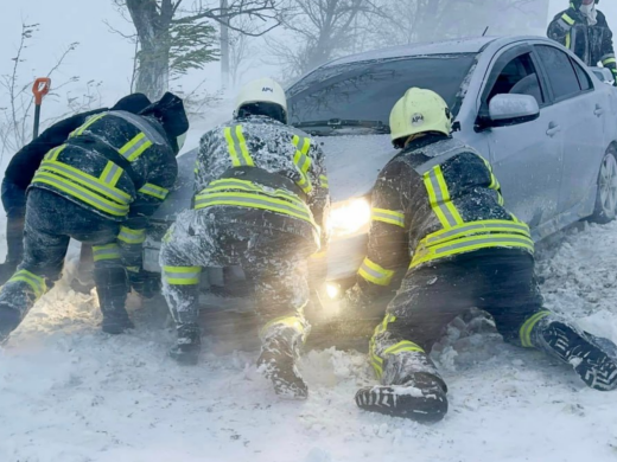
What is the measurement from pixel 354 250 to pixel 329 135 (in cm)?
100

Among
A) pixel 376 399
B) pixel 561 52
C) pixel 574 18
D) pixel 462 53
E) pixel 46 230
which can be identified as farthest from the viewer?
pixel 574 18

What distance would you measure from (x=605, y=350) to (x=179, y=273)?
6.91 feet

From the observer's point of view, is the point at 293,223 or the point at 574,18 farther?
the point at 574,18

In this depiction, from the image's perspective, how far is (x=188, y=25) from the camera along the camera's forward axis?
8522mm

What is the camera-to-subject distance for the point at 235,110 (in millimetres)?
3535

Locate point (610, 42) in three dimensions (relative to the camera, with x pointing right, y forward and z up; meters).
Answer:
(3.75, 8.44, 2.35)

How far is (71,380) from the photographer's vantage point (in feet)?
10.5

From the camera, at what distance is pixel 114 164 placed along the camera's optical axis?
3600 mm

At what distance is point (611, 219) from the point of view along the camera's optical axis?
19.8 ft

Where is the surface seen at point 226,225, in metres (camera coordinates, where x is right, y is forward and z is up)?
(-0.38, 3.12, 0.02)

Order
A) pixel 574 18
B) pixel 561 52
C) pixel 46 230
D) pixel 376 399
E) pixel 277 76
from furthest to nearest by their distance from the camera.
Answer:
1. pixel 277 76
2. pixel 574 18
3. pixel 561 52
4. pixel 46 230
5. pixel 376 399

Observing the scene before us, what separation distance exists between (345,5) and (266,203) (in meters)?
16.0

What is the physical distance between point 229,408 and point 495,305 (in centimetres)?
137

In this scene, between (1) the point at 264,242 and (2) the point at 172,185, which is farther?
(2) the point at 172,185

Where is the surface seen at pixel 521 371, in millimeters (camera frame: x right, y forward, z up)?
(1021, 3247, -674)

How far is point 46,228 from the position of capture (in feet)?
11.8

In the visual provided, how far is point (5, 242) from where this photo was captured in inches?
213

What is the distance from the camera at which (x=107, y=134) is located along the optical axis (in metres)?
3.65

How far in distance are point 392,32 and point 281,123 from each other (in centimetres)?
2038

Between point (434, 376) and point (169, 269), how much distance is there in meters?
1.40

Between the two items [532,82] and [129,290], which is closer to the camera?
[129,290]

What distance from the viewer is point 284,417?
9.38ft
